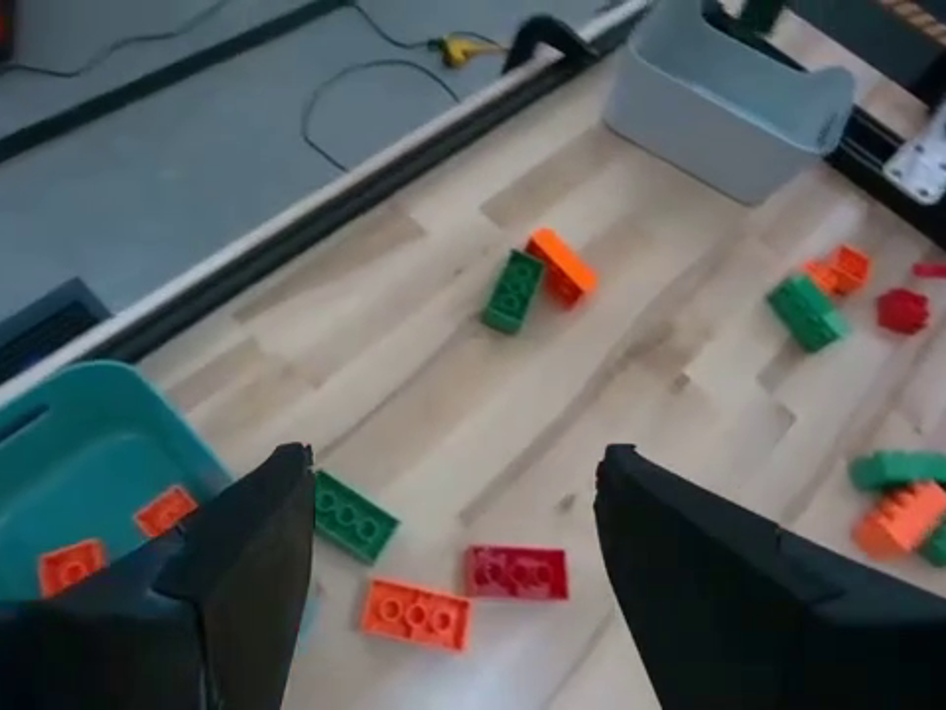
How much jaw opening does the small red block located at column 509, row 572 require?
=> Around 32 millimetres.
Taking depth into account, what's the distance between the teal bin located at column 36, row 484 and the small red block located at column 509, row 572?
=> Around 304 millimetres.
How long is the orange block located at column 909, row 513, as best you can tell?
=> Around 71 millimetres.
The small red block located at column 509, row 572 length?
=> Around 66 millimetres.
